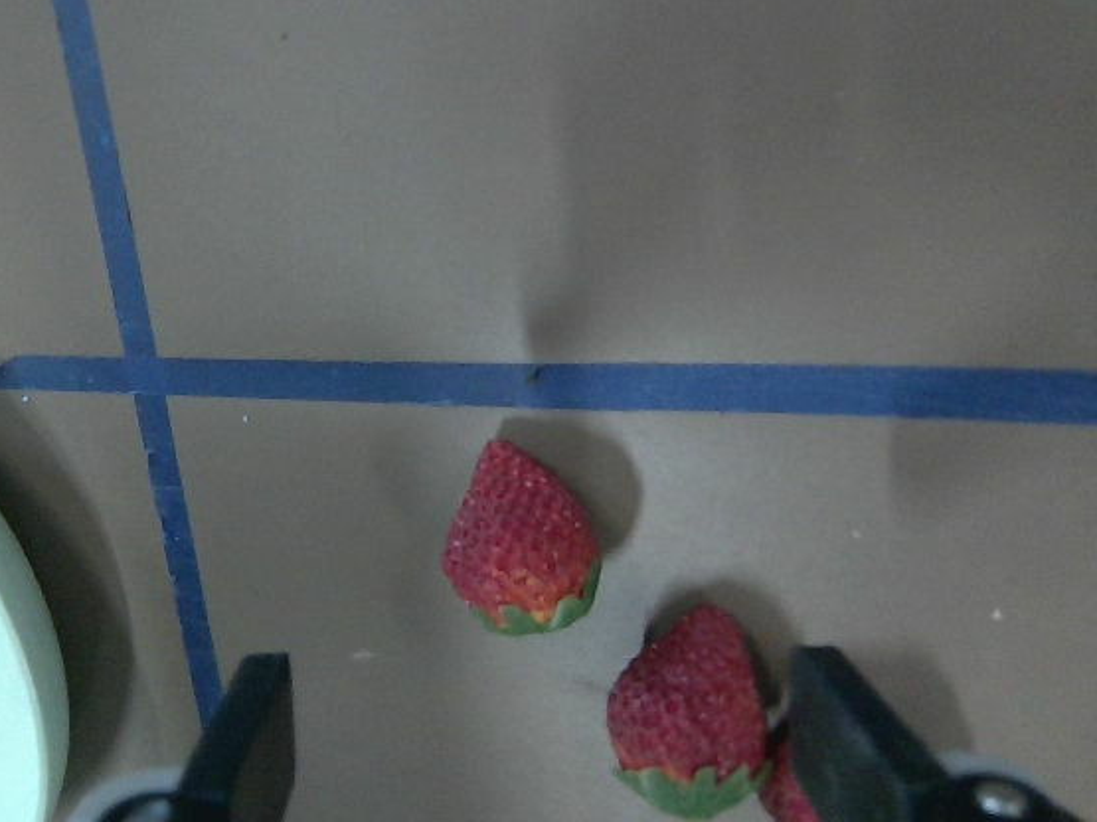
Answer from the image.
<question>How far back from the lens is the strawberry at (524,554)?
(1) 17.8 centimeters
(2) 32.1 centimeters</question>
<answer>1</answer>
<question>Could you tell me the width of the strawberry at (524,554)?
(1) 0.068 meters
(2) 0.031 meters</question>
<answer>2</answer>
